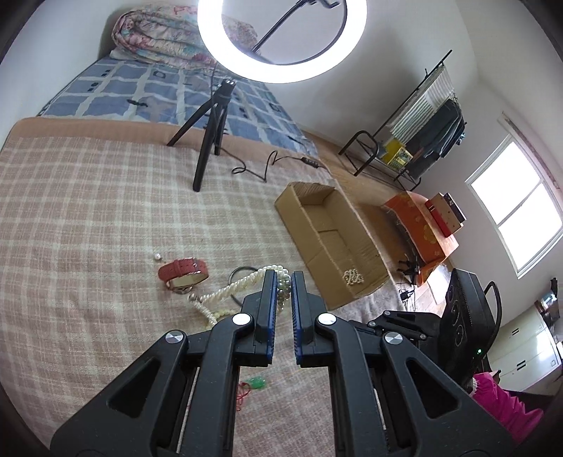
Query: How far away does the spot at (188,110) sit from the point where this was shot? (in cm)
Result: 56.1 cm.
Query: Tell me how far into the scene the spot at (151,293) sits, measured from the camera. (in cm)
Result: Roughly 22.7 cm from the viewpoint.
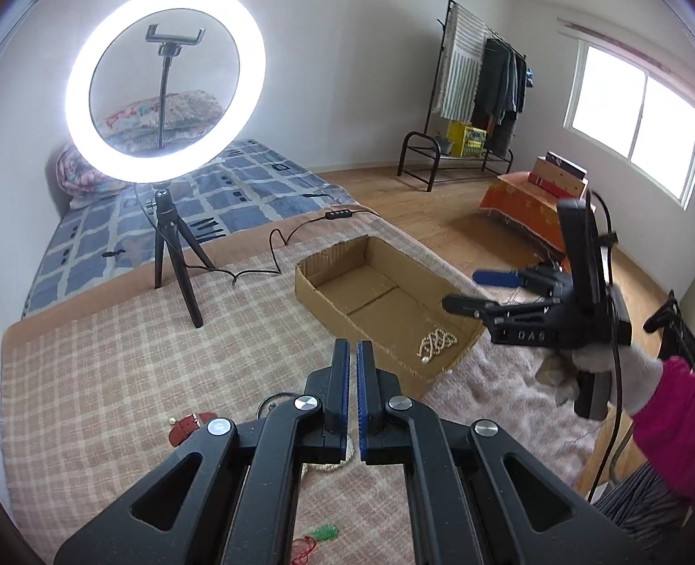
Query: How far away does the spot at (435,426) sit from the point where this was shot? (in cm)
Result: 7.0 cm.
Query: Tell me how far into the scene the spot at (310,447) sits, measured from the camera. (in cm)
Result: Roughly 6.7 cm from the viewpoint.
